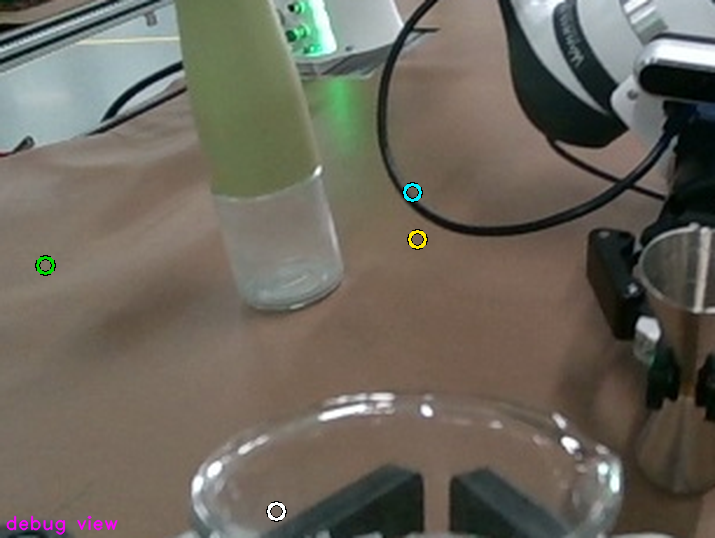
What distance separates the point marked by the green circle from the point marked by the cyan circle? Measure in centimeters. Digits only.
28.5

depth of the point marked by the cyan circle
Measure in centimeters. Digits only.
73.4

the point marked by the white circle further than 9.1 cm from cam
yes

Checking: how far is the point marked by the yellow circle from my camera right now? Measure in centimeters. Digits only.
66.4

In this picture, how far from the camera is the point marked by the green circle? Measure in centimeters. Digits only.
73.8

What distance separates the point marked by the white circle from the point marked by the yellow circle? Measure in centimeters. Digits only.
53.5

